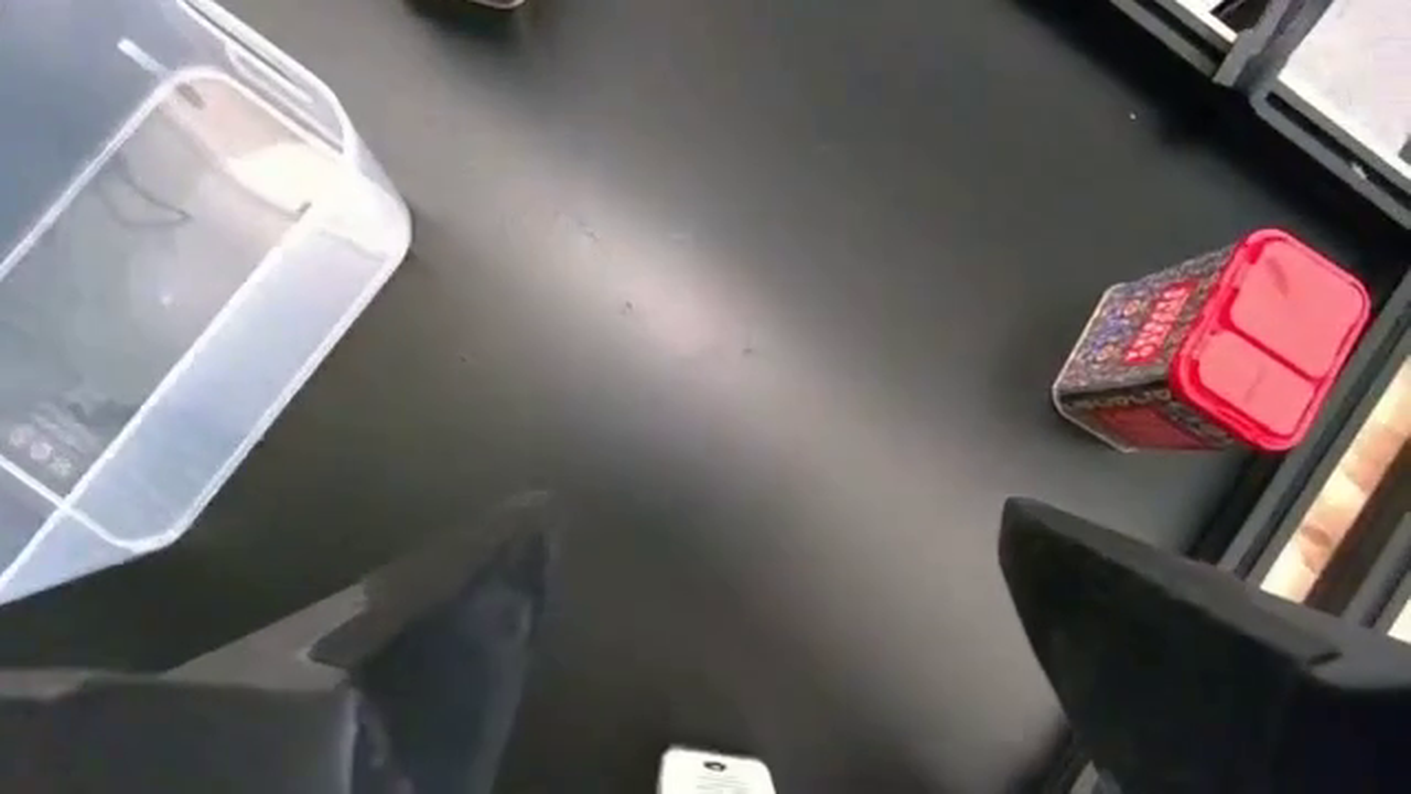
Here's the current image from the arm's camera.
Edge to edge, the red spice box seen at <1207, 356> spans 0.09 m.
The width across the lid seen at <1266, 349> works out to 0.05 m.
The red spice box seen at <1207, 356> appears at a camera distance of 0.24 m.
